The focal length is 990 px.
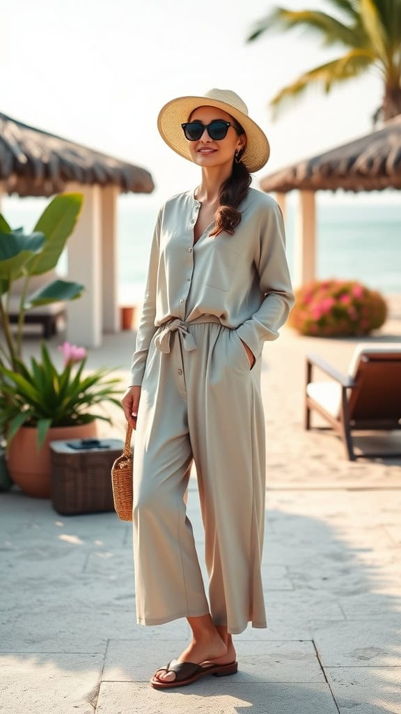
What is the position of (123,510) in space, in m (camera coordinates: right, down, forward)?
(-0.26, 0.53, 3.37)

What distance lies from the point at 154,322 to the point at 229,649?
1.15 m

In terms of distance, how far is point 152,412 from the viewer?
3.22 meters

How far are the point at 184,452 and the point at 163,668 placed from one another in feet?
2.46

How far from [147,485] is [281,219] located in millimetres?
974

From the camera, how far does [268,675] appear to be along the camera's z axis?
3.40 meters

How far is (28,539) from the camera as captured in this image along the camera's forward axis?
5160 mm

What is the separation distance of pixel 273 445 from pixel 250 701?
454cm

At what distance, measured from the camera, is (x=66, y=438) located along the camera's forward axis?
600 centimetres

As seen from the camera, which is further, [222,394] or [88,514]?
[88,514]

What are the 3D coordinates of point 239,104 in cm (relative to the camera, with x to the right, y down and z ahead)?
(13, -83, 323)

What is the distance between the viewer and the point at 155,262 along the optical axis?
11.3ft

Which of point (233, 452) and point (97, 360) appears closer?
point (233, 452)

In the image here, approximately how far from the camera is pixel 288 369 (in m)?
11.9

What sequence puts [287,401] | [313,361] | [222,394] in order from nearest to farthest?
[222,394] < [313,361] < [287,401]

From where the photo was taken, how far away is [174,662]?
3.32 m

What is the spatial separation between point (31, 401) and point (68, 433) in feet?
0.99

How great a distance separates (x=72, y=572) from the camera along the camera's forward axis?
15.1ft

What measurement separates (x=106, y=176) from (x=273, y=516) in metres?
8.79

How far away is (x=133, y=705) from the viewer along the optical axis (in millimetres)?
3143

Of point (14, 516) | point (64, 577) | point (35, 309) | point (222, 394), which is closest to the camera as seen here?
point (222, 394)

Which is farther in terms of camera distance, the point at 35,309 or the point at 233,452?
the point at 35,309

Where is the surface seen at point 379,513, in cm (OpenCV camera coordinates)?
(102, 89, 561)
